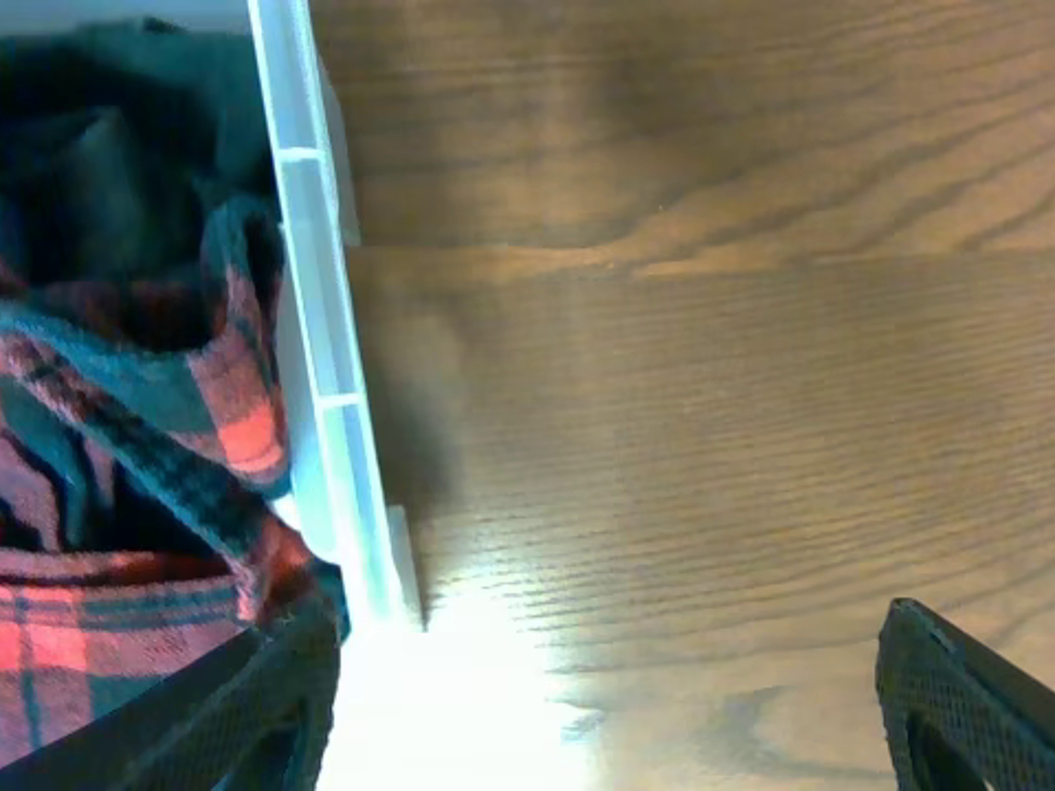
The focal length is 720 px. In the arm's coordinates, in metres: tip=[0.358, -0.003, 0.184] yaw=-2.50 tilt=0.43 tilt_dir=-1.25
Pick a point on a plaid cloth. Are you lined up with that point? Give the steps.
Plaid cloth: pixel (102, 548)
Spot straight below the gripper: (538, 469)
Gap right in the picture: about -0.114 m
Gap up in the picture: about -0.007 m
Picture right, in the arm's axes = (cos(yaw), sin(yaw)) = (cos(-2.50), sin(-2.50)) = (-0.801, -0.598)
Picture up, in the arm's axes = (-sin(yaw), cos(yaw)) = (0.598, -0.801)
Move = gap right * picture right + gap up * picture up = -0.114 * (-0.801, -0.598) + (-0.007) * (0.598, -0.801) = (0.087, 0.074) m
New position = tip + move = (0.358, -0.003) + (0.087, 0.074) = (0.445, 0.071) m
Length of the move = sqrt(0.087^2 + 0.074^2) = 0.114 m
Lined up (within 0.02 m)? 0.114 >= 0.02, so no
